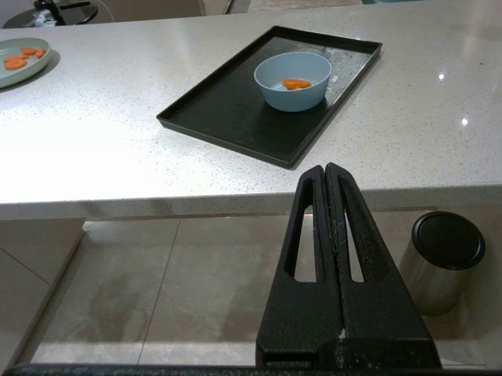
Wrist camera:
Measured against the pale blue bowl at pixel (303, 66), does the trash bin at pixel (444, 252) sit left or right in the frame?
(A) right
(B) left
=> (A)
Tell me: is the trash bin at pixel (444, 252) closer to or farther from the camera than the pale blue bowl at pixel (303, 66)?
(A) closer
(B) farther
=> (B)
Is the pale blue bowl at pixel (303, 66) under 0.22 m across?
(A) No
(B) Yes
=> (B)
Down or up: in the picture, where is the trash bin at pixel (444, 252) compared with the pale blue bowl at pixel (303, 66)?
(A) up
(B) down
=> (B)
